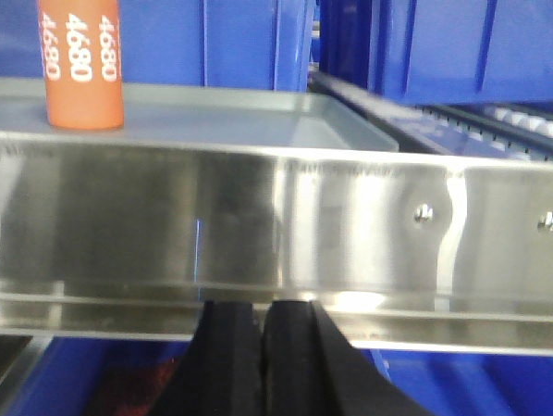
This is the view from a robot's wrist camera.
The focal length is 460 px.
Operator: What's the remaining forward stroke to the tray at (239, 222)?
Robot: 93 mm
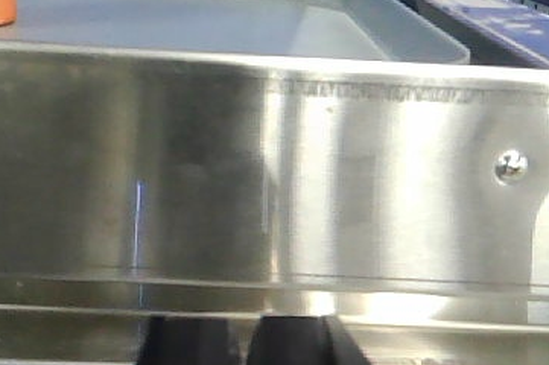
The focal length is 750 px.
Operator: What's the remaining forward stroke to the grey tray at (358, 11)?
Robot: 293 mm
